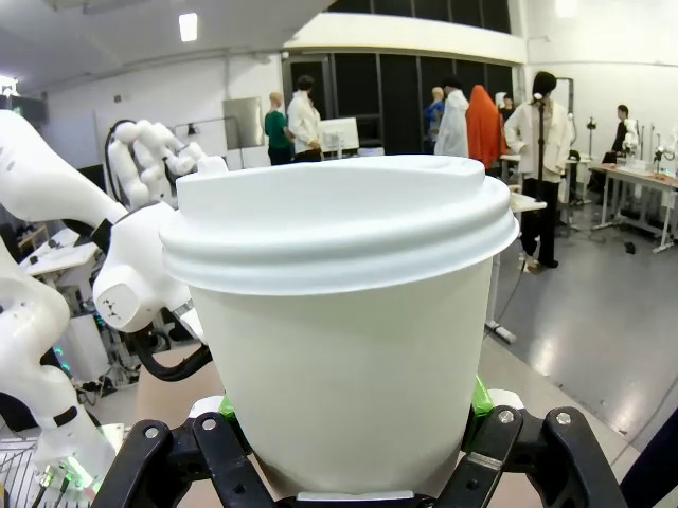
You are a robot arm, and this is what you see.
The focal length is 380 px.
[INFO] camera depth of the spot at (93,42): 307 centimeters
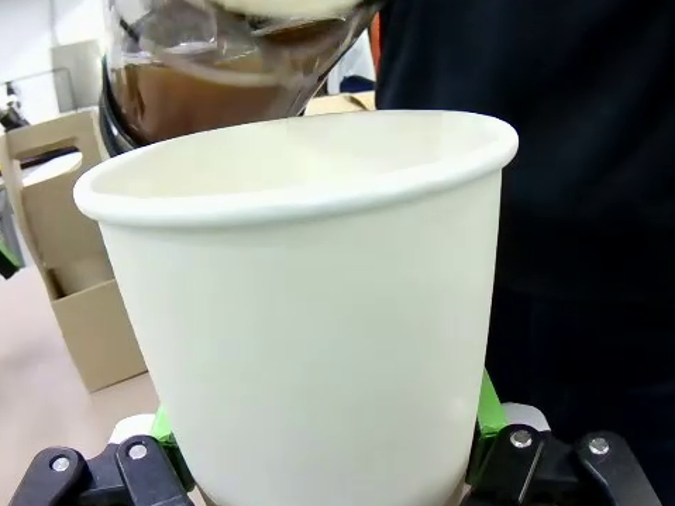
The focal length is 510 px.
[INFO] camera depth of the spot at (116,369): 40 centimeters
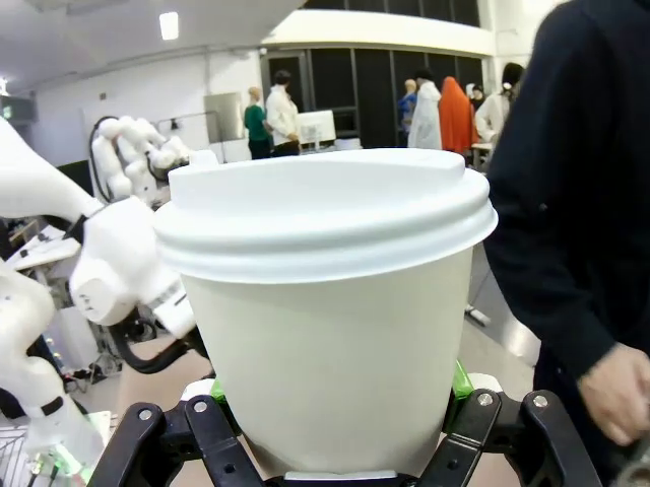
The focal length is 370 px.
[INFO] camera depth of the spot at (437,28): 605 centimeters
